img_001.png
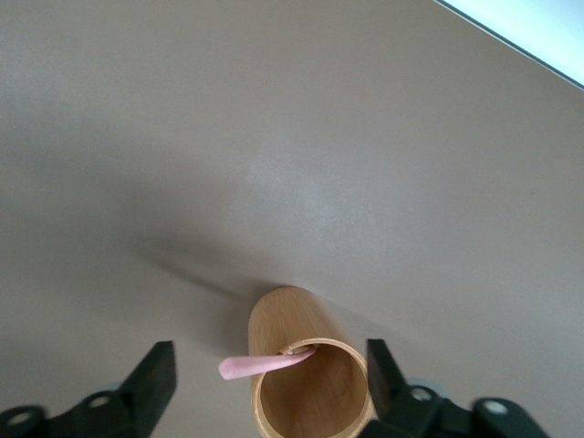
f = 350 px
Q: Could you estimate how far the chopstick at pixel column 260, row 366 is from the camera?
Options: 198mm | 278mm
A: 198mm
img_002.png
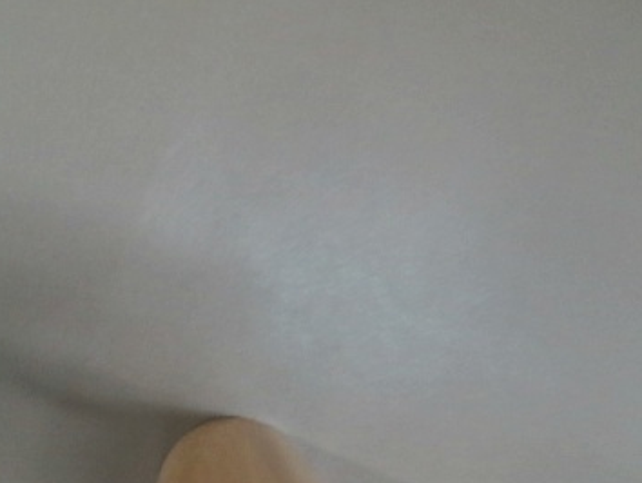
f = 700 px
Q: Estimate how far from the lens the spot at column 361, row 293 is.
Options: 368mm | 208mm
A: 368mm
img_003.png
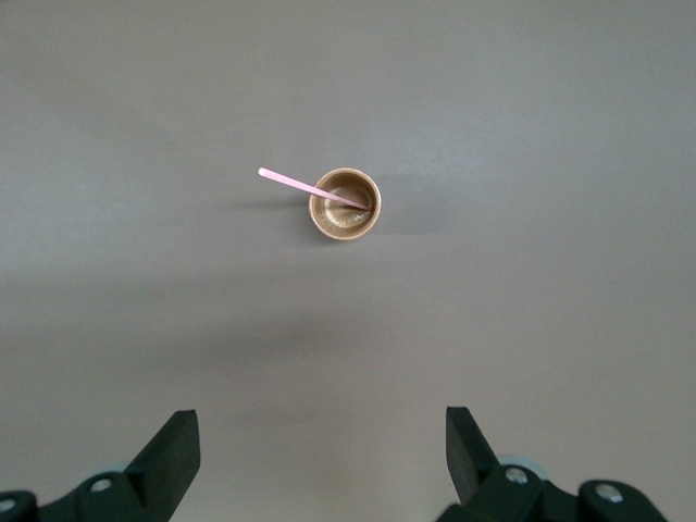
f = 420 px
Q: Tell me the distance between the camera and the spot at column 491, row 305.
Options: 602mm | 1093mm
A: 602mm
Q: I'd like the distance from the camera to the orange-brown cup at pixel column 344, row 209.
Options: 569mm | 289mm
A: 569mm
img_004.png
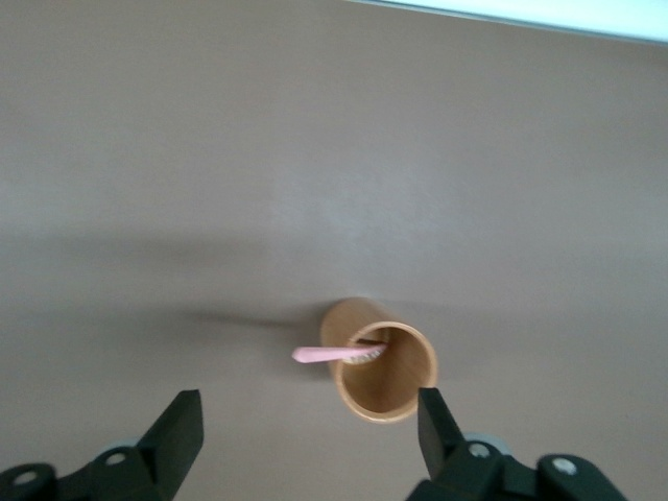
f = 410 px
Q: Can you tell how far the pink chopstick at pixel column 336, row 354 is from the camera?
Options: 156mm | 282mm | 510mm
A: 282mm
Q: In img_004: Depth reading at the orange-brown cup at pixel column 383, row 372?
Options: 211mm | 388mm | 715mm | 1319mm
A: 388mm
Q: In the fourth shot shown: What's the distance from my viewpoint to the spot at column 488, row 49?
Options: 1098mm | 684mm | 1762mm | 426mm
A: 426mm
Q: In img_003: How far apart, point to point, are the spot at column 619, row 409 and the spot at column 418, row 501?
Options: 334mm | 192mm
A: 334mm
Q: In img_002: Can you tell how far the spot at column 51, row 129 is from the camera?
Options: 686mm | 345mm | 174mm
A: 345mm
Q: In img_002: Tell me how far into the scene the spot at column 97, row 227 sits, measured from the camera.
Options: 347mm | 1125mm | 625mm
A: 347mm
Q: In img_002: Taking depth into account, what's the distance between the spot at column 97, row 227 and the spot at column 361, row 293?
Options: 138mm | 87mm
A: 138mm
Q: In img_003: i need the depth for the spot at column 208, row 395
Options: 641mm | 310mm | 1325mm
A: 641mm
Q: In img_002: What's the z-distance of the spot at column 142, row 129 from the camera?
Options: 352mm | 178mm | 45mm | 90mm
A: 352mm
